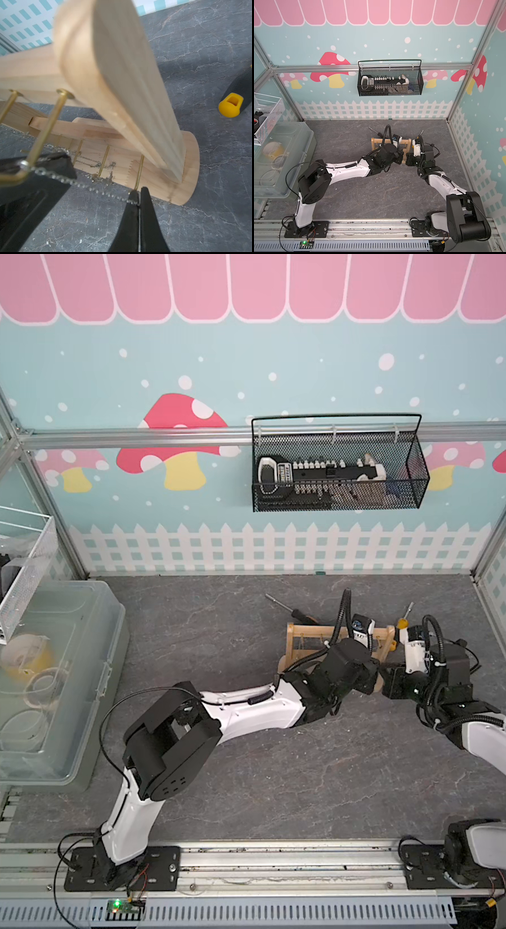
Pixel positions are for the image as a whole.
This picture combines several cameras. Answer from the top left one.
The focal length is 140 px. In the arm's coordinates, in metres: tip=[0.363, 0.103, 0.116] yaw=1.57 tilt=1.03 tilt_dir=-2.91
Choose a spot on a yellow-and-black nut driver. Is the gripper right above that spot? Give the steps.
Yellow-and-black nut driver: at (249, 80)
Going straight down, the gripper lands at: (169, 206)
Error right in the image ≈ 0.122 m
Error up in the image ≈ 0.129 m
Image right, in the arm's axes = (cos(yaw), sin(yaw)) = (cos(1.57), sin(1.57)) = (0.001, 1.000)
Image up, in the arm's axes = (-sin(yaw), cos(yaw)) = (-1.000, 0.001)
Move = error right × image right + error up × image up = 0.122 × (0.001, 1.000) + 0.129 × (-1.000, 0.001) = (-0.129, 0.122) m
Goal = tip + move = (0.363, 0.103) + (-0.129, 0.122) = (0.234, 0.225) m
Distance to move = √((-0.129)² + 0.122²) = 0.178 m
Lined up (within 0.02 m)? 0.178 ≥ 0.02, so no
